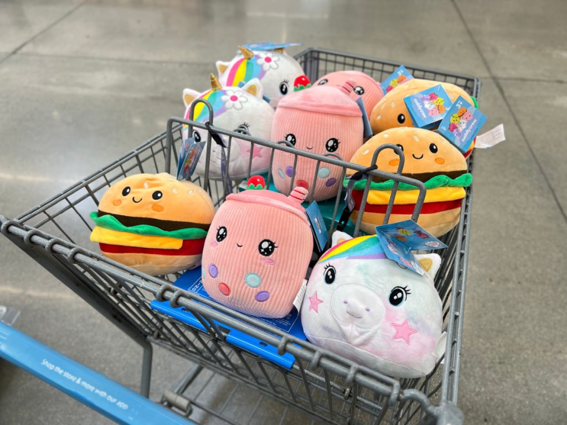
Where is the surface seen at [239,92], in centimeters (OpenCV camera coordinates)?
(-11, -30, 98)

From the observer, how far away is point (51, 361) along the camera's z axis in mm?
588

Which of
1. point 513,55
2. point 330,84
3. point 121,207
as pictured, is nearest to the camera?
point 121,207

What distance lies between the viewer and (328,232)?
89 cm

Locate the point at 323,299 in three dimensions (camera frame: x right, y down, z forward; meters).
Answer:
(0.06, 0.14, 0.63)

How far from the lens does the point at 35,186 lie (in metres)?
1.88

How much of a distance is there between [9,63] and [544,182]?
3.59 meters

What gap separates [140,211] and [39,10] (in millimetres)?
4165

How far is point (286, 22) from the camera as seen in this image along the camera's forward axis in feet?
11.7

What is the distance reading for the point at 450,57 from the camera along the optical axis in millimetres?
3006

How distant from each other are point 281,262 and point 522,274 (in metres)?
1.31

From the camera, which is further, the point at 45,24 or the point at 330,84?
the point at 45,24

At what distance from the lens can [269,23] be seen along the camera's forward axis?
354cm

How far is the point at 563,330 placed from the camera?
4.48 ft

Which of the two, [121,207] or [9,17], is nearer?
[121,207]

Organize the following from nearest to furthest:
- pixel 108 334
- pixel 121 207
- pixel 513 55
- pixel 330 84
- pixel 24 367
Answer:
pixel 24 367, pixel 121 207, pixel 330 84, pixel 108 334, pixel 513 55

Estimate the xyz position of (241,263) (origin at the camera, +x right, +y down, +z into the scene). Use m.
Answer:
(-0.07, 0.09, 0.67)

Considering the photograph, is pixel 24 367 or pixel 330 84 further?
pixel 330 84

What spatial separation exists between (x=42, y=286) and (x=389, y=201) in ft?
4.61

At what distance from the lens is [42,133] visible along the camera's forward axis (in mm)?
2205

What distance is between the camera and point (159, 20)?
363 cm

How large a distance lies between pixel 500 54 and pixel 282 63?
2717 millimetres

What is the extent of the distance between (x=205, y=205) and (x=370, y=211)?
1.11 feet
